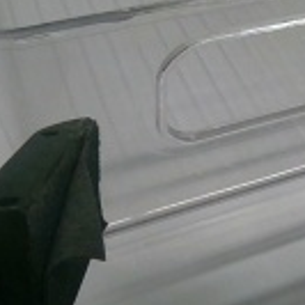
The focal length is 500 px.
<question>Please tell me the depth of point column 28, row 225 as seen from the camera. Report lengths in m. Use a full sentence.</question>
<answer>Point column 28, row 225 lies at roughly 0.074 meters from the camera.</answer>
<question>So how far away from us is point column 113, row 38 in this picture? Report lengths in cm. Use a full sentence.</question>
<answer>The depth of point column 113, row 38 is 9.6 centimeters.</answer>
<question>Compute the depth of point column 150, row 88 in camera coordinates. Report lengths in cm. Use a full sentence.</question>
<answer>Measured from the camera, point column 150, row 88 is 11.1 centimeters away.</answer>
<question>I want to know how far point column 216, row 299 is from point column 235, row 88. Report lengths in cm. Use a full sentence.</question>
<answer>Measured in 3D, the distance from point column 216, row 299 to point column 235, row 88 is 8.5 centimeters.</answer>
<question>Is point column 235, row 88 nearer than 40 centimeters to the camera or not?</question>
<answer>Yes</answer>
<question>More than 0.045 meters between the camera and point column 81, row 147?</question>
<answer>Yes</answer>
